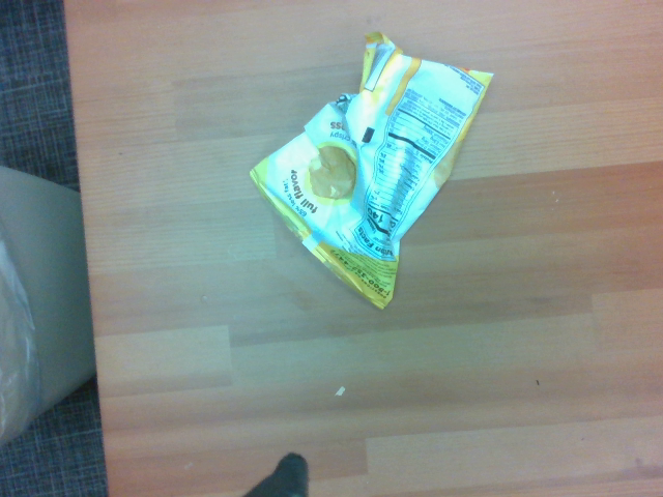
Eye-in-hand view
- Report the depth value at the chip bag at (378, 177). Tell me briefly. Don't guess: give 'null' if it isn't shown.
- The depth is 370 mm.
